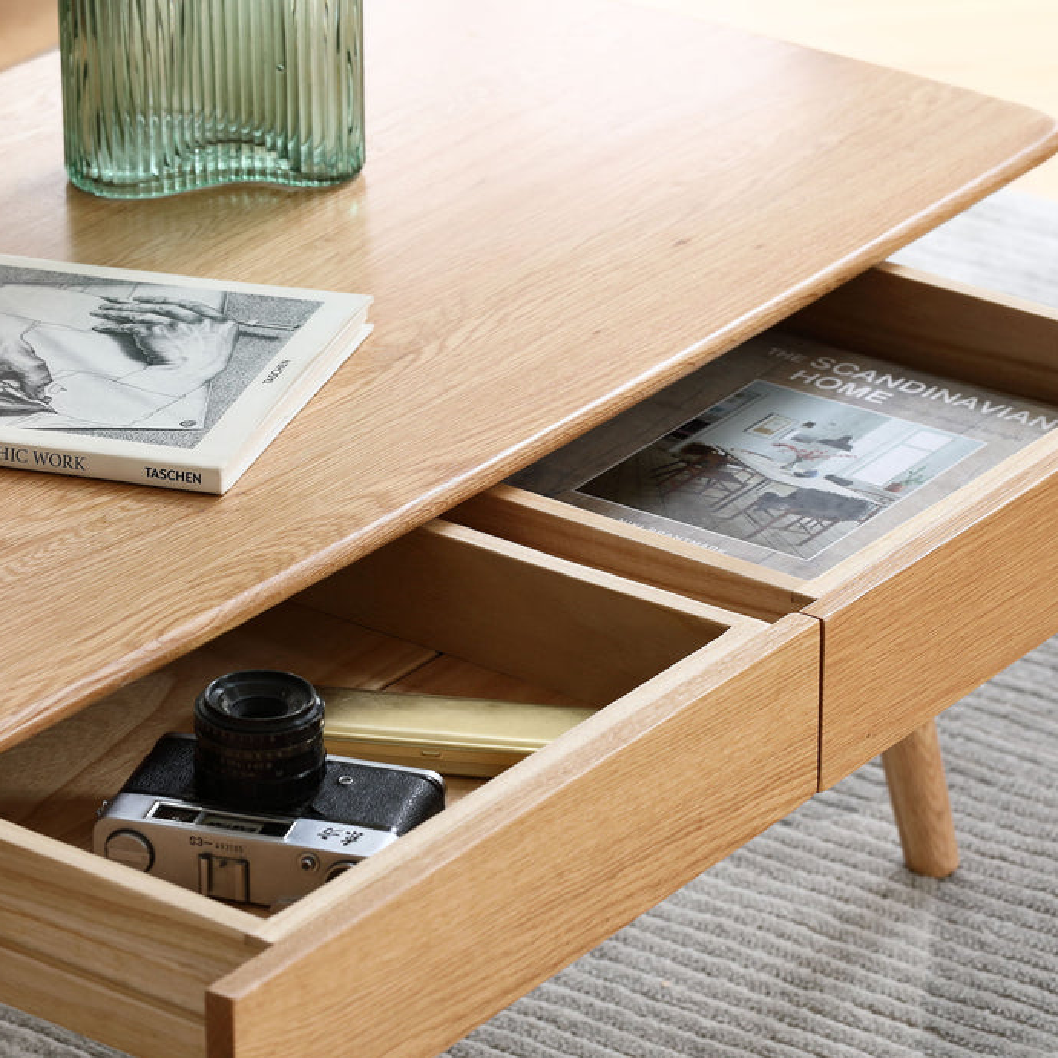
- Before I do anything, I need to know how wide the camera lens is. (Unit: m) Format: JSON
- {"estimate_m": 0.051}
- Where along the depth axis is the vintage film camera, counting from the camera? (Unit: m) Format: JSON
- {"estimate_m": 1.153}
- What is the longest measurement of the vintage film camera? (Unit: m) Format: JSON
- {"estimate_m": 0.127}
